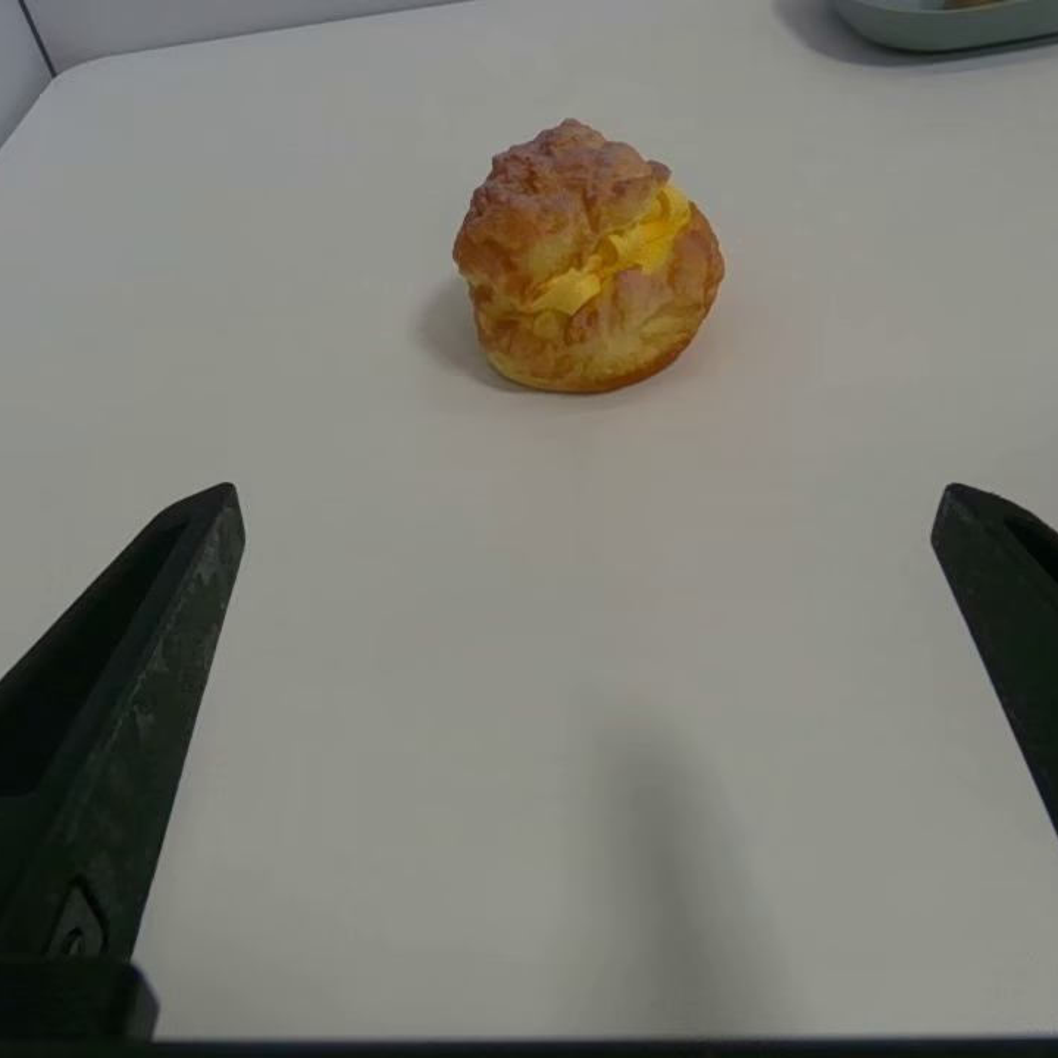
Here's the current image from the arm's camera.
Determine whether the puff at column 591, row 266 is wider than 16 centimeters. No
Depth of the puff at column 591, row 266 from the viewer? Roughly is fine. Approximately 26 centimeters.
